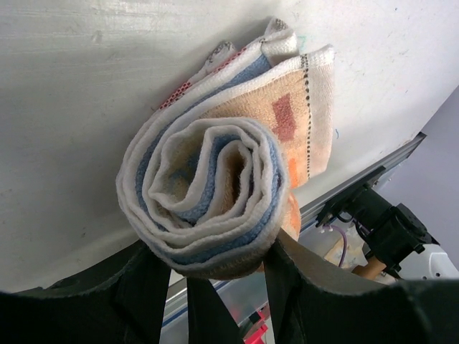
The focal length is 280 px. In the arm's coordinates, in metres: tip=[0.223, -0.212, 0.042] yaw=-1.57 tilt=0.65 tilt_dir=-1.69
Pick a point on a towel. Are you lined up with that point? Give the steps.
Towel: pixel (211, 170)
Spot straight below the gripper: (184, 178)
Offset right in the image ≈ -0.005 m, after correcting for the viewing angle (in raw pixels, the point is right of the landing spot)
Offset up in the image ≈ 0.053 m
Image right, in the arm's axes = (cos(yaw), sin(yaw)) = (cos(-1.57), sin(-1.57)) = (0.001, -1.000)
Image up, in the arm's axes = (-sin(yaw), cos(yaw)) = (1.000, 0.001)
Move = offset right × image right + offset up × image up = -0.005 × (0.001, -1.000) + 0.053 × (1.000, 0.001) = (0.053, 0.005) m
Target = tip + move = (0.223, -0.212) + (0.053, 0.005) = (0.276, -0.207) m
Distance to move = √(0.053² + 0.005²) = 0.053 m
Lined up (within 0.02 m)? 0.053 ≥ 0.02, so no
